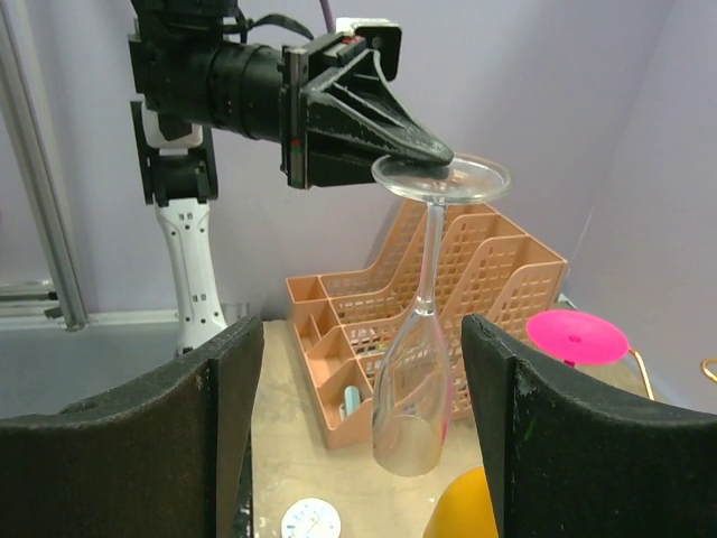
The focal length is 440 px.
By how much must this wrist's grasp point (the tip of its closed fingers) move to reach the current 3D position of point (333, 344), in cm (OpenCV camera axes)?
(-5.3, 10.0, 58.3)

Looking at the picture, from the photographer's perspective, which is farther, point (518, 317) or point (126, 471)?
point (518, 317)

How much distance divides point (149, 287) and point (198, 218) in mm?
366

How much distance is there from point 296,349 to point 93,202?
1.384 ft

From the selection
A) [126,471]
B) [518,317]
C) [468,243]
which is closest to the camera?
[126,471]

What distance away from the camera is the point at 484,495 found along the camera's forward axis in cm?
29.4

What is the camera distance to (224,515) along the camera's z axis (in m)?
0.108

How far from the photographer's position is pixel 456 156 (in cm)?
24.0

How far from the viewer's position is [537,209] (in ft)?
3.052

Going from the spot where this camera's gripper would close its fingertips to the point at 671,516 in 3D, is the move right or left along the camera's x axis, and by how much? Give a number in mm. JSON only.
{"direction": "right", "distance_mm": 38}

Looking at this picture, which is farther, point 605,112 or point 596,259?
point 596,259

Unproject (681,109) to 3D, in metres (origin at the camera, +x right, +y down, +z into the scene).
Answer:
(0.544, -0.286, 0.749)

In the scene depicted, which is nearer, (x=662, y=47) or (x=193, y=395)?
(x=193, y=395)

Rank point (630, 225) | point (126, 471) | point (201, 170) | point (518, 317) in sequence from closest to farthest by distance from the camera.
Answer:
point (126, 471), point (201, 170), point (518, 317), point (630, 225)

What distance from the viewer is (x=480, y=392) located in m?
0.125

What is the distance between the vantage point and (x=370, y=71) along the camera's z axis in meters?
0.279

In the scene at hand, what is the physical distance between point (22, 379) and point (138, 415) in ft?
2.618

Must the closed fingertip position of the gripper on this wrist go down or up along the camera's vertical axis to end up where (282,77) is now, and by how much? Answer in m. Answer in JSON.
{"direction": "up", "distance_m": 0.121}

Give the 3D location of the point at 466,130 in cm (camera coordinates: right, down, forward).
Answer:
(18.5, -26.6, 80.8)

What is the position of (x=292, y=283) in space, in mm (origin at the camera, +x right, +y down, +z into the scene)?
(-137, 15, 826)

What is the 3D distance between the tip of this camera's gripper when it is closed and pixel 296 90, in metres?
0.144

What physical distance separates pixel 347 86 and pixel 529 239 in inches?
18.18

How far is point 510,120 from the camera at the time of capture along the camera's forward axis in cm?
81.4

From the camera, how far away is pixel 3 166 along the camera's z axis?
68.5 centimetres

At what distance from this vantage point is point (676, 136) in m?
0.760

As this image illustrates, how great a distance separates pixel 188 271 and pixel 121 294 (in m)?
0.382

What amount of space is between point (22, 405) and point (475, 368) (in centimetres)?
75.2
